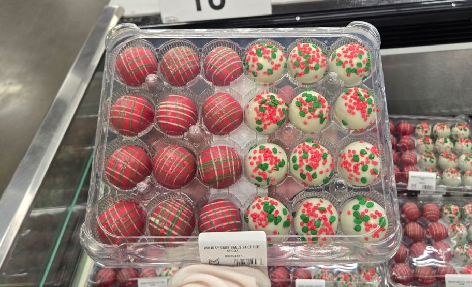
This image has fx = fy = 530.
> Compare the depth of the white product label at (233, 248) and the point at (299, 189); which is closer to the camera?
white product label at (233, 248)
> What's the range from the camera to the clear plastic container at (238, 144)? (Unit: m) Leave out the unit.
0.523
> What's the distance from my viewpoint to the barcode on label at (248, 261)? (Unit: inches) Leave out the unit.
17.4
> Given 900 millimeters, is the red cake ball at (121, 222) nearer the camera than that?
Yes
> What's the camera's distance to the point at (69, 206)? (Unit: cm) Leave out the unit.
58.1
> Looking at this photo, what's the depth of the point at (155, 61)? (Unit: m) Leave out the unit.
0.548
